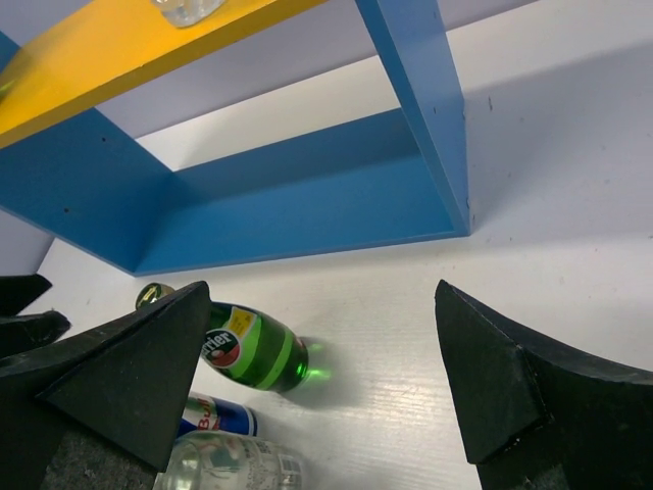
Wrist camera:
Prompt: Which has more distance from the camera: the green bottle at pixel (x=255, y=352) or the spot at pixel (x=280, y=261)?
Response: The farther one is the spot at pixel (x=280, y=261).

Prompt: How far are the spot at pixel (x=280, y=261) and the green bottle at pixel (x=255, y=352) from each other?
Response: ~17cm

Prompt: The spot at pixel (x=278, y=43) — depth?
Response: The depth is 63cm.

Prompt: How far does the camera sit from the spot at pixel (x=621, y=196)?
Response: Its depth is about 35cm.

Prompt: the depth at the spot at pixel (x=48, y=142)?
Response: Looks like 52cm.

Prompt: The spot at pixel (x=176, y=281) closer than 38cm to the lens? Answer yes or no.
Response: No

